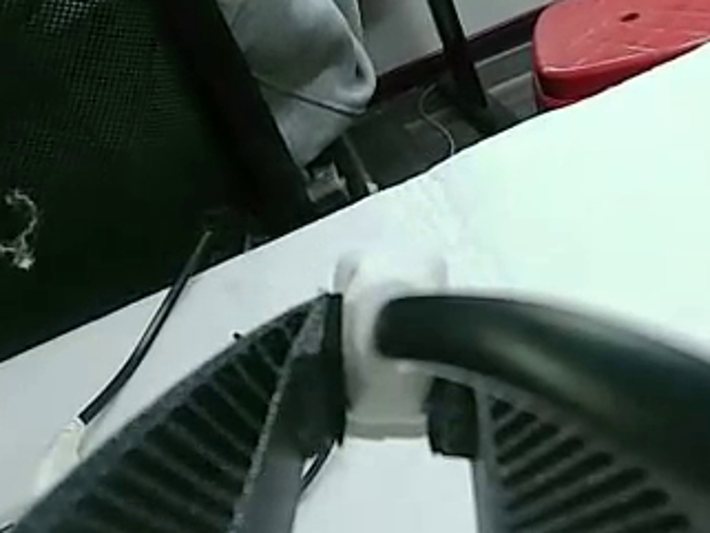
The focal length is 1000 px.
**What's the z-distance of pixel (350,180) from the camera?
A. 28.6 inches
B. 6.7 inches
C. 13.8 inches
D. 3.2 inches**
A

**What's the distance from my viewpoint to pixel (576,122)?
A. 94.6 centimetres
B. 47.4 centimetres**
B

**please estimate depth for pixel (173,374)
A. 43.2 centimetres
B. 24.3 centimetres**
A

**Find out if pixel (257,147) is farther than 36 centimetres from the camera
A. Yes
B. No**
A

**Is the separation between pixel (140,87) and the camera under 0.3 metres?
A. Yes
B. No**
B

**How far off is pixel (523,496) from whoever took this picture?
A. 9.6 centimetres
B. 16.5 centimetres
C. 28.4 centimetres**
A

